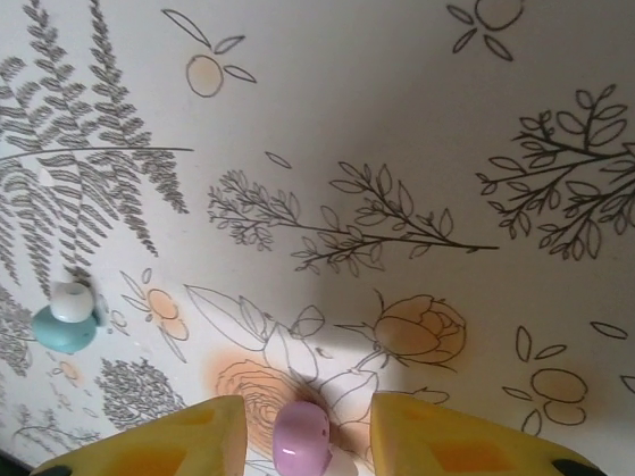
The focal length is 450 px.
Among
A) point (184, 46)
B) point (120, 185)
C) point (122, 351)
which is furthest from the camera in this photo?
point (122, 351)

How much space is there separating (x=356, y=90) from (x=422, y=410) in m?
0.058

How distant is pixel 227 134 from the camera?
0.088 m

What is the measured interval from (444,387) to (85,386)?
0.146m

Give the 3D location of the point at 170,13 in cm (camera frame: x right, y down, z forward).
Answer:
(-2.7, -4.2, 8.2)

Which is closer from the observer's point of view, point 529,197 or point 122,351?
point 529,197

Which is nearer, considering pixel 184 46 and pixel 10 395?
pixel 184 46

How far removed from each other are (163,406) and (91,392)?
0.141ft

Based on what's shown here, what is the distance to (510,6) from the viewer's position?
0.195ft

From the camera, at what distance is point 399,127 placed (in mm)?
73

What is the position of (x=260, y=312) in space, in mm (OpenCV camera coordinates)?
(-14, 18, 107)

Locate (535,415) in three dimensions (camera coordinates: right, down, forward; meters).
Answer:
(0.042, 0.034, 0.086)

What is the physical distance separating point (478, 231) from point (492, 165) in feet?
0.038

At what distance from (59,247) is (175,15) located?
0.088m

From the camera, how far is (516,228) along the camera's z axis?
7.2cm

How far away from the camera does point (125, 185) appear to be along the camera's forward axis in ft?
0.357

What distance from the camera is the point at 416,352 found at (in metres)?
0.092

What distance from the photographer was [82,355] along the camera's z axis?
160 millimetres

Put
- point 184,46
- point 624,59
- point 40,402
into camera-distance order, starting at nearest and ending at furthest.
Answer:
point 624,59
point 184,46
point 40,402

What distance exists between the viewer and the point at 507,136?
67 mm

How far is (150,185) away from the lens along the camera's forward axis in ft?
0.344

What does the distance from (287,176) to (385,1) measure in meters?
0.035

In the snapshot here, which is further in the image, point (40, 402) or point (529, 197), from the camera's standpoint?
point (40, 402)
